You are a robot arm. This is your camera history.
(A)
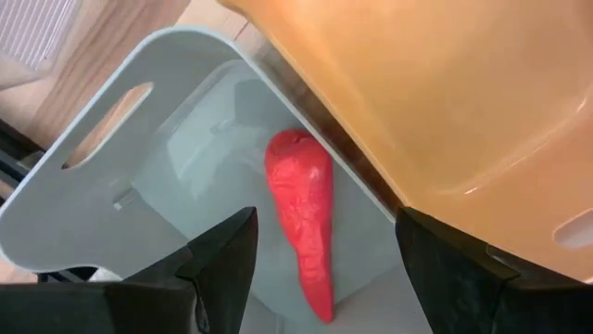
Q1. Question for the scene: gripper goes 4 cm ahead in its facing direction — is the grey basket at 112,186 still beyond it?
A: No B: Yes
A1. B

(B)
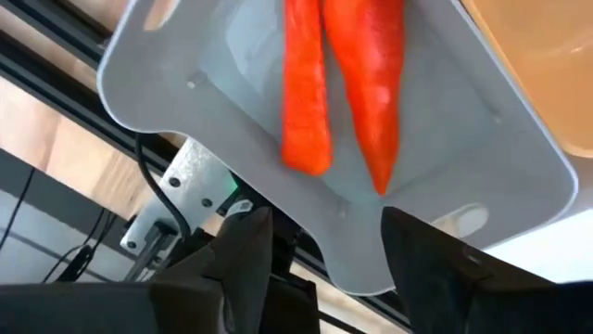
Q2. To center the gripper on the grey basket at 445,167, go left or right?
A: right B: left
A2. A

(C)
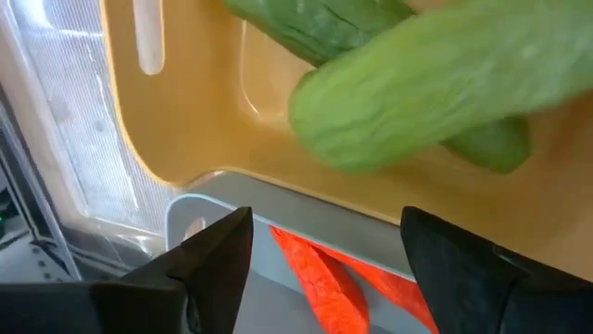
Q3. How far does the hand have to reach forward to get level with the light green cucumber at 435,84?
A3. 1.1 cm

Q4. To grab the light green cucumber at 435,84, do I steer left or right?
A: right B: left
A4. A

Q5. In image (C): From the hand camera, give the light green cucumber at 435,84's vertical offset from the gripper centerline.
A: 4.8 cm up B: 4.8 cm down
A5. A

